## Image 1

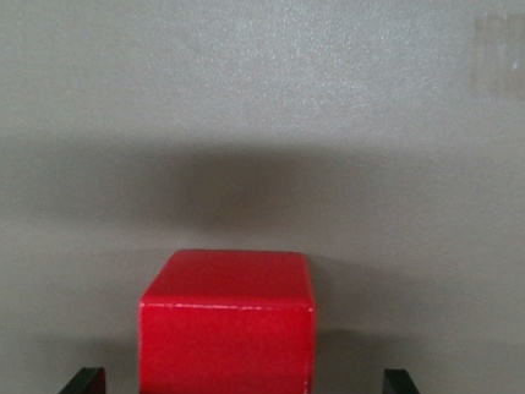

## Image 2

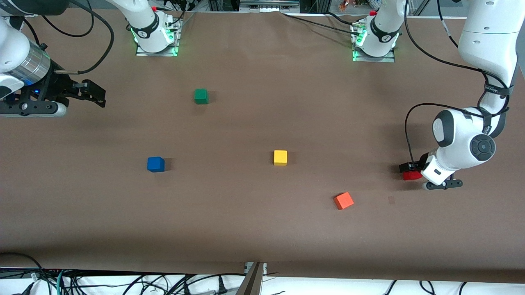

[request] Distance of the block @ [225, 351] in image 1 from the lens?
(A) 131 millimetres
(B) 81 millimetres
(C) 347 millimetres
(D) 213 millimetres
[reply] (A)
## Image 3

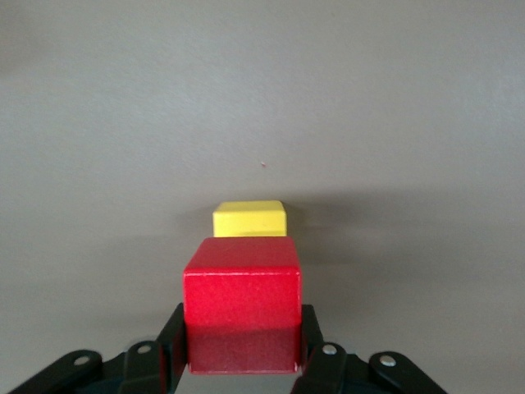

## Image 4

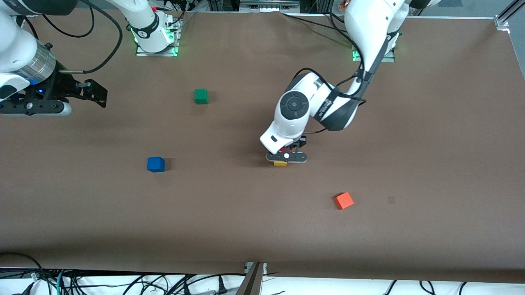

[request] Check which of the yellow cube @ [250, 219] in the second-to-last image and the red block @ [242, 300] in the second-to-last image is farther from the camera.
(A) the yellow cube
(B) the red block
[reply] (A)
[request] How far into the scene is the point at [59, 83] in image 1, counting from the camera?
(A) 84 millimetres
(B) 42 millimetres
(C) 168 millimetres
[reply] (C)
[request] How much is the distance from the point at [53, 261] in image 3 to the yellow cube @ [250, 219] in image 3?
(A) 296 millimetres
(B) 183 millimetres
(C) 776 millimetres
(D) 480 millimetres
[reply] (B)
